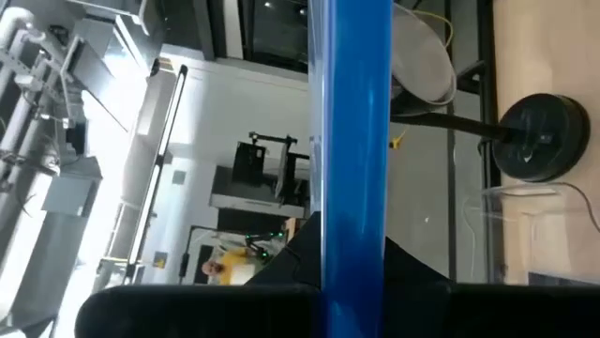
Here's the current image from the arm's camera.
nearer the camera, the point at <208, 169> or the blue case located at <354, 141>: The blue case located at <354, 141>.
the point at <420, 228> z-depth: 7.9 feet.
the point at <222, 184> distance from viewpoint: 12.7 feet.
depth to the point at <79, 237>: 9.8 feet.
